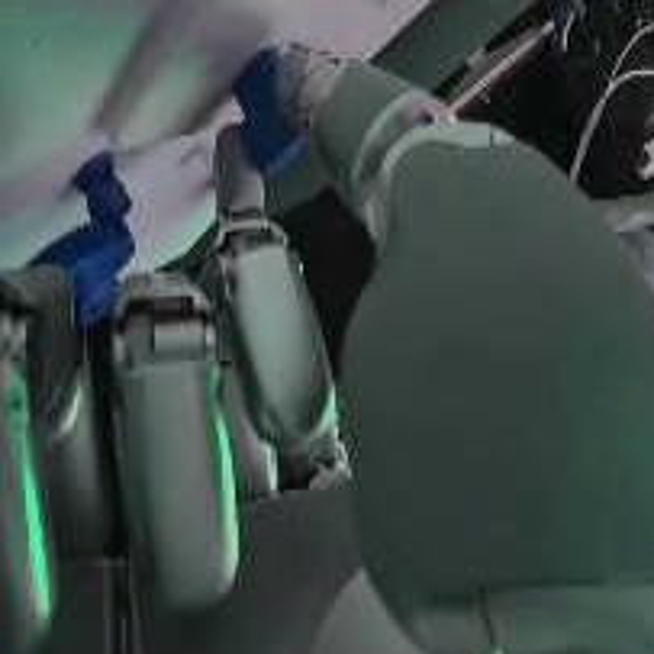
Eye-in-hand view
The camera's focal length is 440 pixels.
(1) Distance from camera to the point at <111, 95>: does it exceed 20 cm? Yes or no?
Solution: no
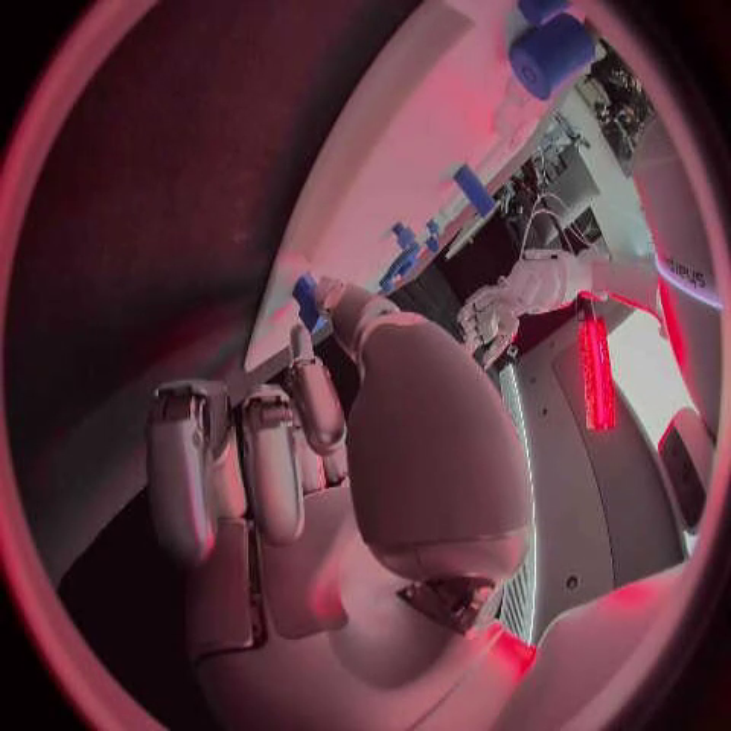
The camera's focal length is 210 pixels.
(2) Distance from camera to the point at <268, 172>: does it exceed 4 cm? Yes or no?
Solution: yes
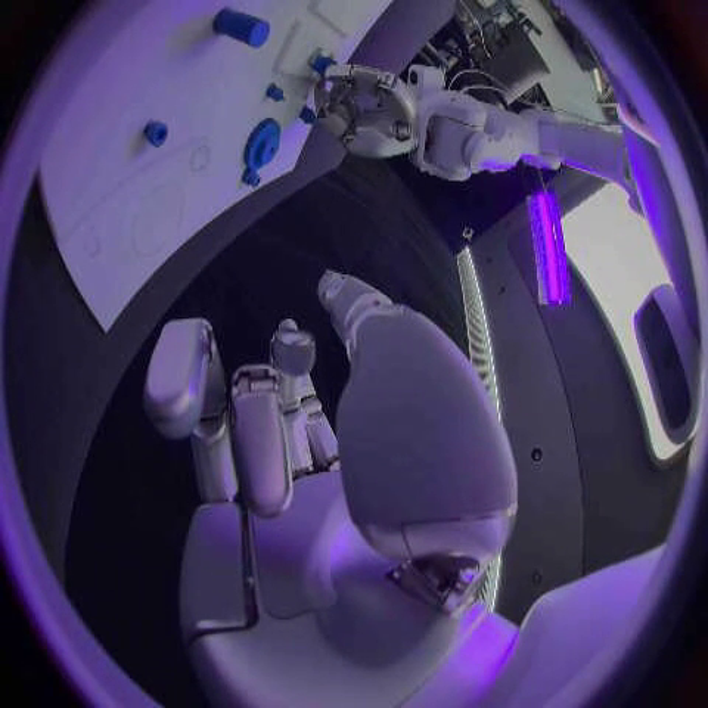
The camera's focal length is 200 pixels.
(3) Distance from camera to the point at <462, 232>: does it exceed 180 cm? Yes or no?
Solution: yes
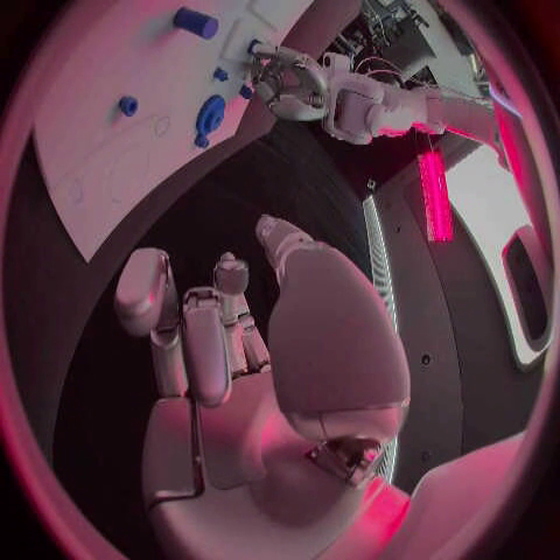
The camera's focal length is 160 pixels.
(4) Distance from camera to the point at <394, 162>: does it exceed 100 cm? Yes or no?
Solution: yes
